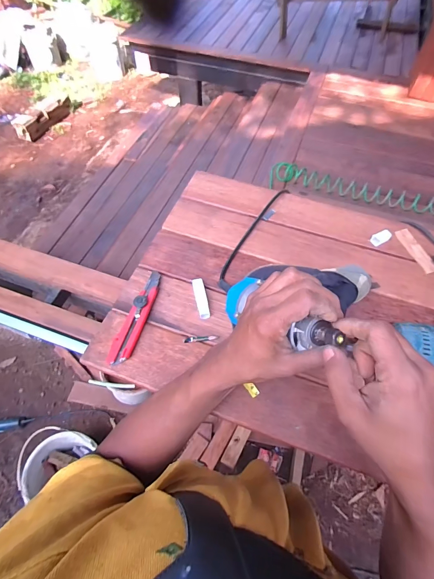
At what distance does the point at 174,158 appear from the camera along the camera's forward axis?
1766mm

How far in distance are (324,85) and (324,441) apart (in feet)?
5.833

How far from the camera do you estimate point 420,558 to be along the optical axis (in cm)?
27.4

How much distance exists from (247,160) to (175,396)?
1.387m

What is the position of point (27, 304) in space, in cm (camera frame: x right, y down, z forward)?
(-57.8, 4.5, 95.9)

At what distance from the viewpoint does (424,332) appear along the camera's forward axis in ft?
1.400

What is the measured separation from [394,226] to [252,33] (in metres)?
2.004

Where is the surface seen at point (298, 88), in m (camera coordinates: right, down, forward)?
(0.472, -1.170, 1.825)

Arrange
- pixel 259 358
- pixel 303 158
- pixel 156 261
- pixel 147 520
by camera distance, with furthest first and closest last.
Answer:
pixel 303 158
pixel 156 261
pixel 259 358
pixel 147 520

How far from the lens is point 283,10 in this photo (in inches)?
71.34

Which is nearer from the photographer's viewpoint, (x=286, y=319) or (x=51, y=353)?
(x=286, y=319)

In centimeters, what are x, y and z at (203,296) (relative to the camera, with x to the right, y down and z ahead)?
(-2.1, 1.1, 50.5)

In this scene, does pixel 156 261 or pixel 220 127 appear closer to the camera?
pixel 156 261

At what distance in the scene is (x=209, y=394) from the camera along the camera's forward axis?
1.146 feet

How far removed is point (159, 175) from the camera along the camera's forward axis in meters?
1.721

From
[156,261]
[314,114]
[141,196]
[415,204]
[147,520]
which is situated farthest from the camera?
[141,196]

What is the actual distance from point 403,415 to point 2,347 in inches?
67.43

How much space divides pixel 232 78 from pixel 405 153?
1.117m

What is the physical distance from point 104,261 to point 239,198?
0.908 m

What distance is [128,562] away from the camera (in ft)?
0.696

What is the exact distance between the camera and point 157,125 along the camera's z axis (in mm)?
2135

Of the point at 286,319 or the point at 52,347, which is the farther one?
the point at 52,347

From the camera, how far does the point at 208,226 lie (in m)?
0.601
